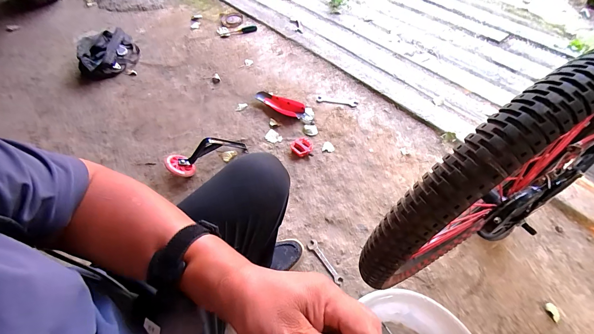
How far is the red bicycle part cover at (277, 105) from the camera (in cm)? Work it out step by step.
Edges: (255, 97), (304, 111)
Actual size ≈ 22.8 cm
Size in the image = √((304 - 255)² + (111 - 97)²) = 51 px
Focal length ≈ 270 px
Depth = focal length · actual size / size in the image = 270 · 22.8 / 51 = 120.7 cm
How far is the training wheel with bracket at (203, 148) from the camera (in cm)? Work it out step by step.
Edges: (170, 172), (239, 142)
Actual size ≈ 28.0 cm
Size in the image = √((239 - 170)² + (172 - 142)²) = 75 px
Depth = focal length · actual size / size in the image = 270 · 28.0 / 75 = 100.8 cm
